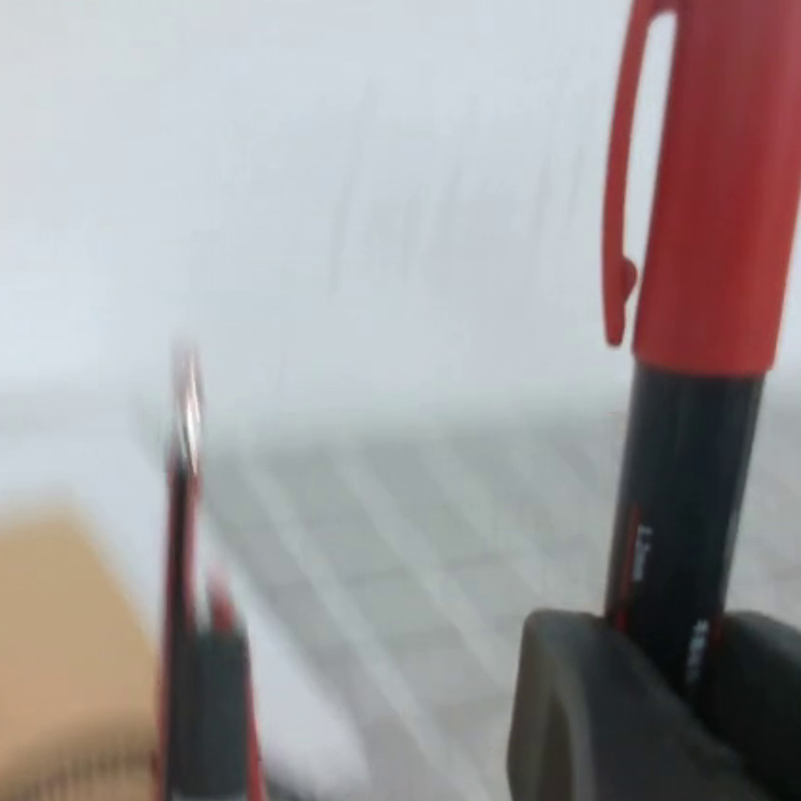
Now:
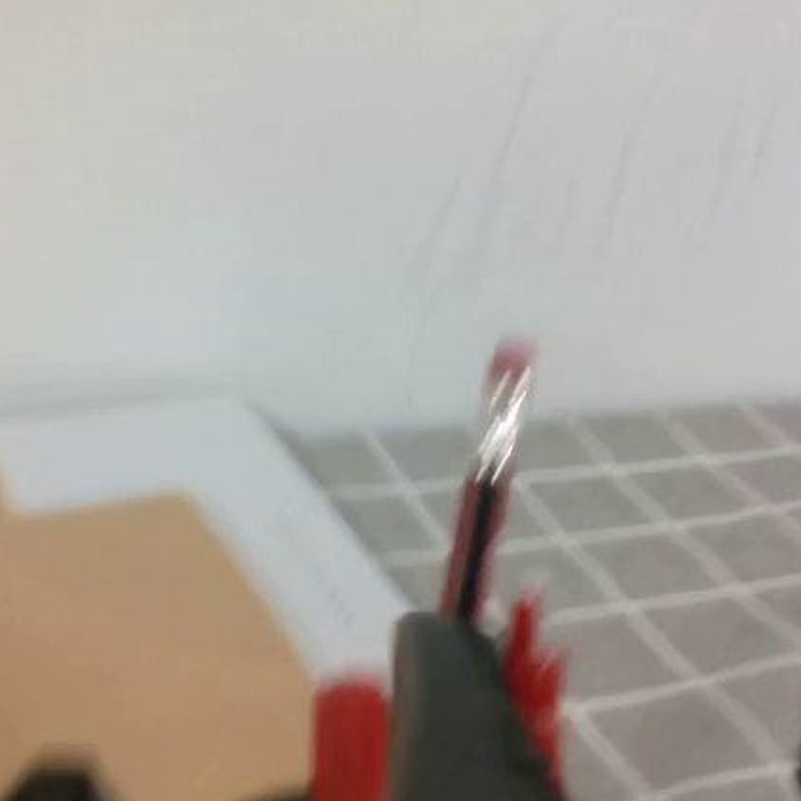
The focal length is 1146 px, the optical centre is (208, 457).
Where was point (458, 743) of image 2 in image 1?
on the gripper
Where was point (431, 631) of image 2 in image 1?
on the gripper
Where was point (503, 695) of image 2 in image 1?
on the gripper
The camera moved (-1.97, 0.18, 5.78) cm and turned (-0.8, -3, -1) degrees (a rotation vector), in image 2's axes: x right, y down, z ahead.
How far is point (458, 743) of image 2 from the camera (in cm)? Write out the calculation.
In image 1: it moves with the camera, so can't triangulate
Depth by eye ≈ 8.1 cm
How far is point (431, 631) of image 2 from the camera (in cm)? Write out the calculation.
In image 1: it moves with the camera, so can't triangulate
Depth by eye ≈ 10.8 cm
